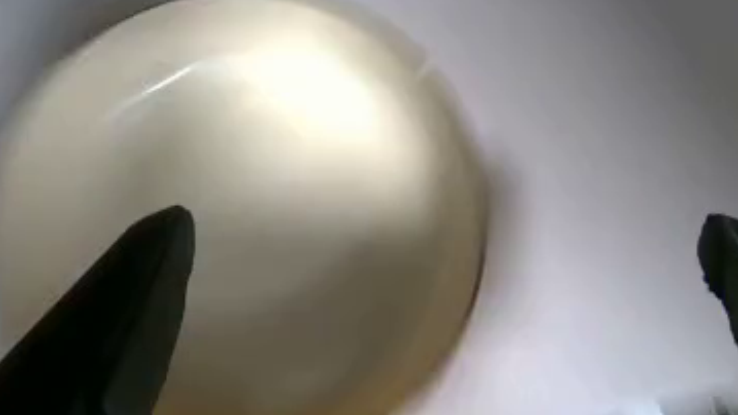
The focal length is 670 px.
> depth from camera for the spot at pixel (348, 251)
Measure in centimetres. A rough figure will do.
Close to 20 centimetres.
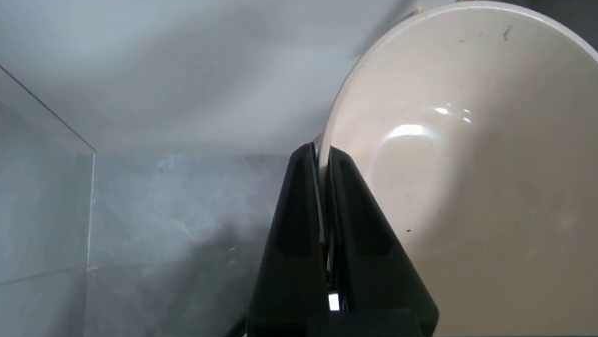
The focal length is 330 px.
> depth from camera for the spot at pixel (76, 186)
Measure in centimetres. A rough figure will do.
Close to 55 centimetres.
